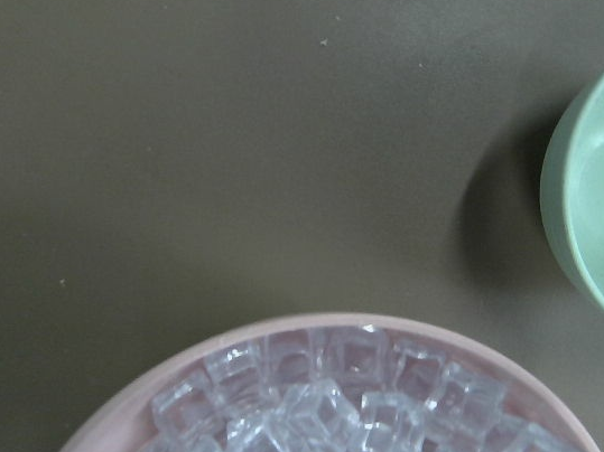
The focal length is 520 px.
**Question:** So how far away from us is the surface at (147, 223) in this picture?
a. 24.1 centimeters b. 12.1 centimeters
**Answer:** a.

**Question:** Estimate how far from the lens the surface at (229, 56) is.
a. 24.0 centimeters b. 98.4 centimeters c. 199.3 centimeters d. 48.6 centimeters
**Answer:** a.

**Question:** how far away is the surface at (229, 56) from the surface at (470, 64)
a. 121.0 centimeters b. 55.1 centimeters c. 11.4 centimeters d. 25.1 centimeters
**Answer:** c.

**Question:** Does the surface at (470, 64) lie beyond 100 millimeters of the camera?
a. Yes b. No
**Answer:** a.

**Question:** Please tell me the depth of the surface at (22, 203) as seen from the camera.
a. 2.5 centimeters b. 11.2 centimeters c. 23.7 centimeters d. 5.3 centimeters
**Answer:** c.

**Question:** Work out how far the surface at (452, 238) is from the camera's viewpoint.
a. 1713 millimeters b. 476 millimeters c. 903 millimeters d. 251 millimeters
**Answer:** d.

